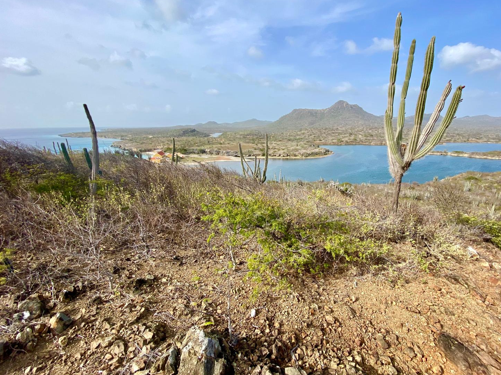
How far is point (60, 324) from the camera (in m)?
2.127
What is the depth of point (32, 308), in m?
2.223
